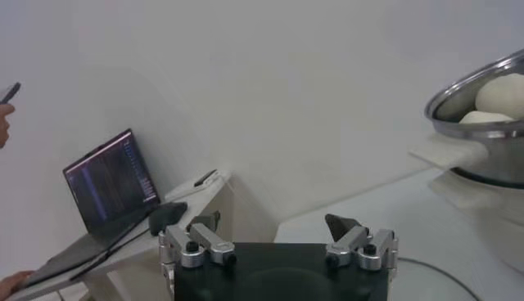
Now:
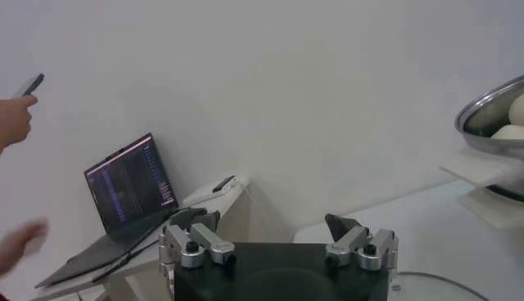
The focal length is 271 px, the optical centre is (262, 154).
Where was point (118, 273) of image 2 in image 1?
[97, 270]
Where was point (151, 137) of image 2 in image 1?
[130, 132]
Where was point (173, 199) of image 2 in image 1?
[155, 195]
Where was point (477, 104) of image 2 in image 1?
[446, 92]
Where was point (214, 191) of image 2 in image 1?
[195, 186]
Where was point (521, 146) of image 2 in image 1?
[480, 129]
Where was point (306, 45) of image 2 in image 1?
[284, 36]
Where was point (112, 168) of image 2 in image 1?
[92, 166]
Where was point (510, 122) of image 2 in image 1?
[476, 108]
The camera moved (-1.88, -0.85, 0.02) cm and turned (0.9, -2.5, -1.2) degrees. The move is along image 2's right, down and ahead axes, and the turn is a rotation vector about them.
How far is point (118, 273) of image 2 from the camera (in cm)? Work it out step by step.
In image 1: (97, 270)
Lens distortion: small
Corrected for the turn = (97, 270) rotated by (-0.9, 2.5, 1.2) degrees = (109, 269)
Disparity in x = 109 - 118 = -9 px, too small to triangulate
Depth ~ 56.6 cm
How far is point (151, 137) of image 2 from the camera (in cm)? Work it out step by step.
In image 1: (130, 132)
Lens distortion: small
Corrected for the turn = (130, 132) rotated by (-0.9, 2.5, 1.2) degrees = (145, 134)
Disparity in x = 145 - 151 = -6 px, too small to triangulate
Depth ~ 89.2 cm
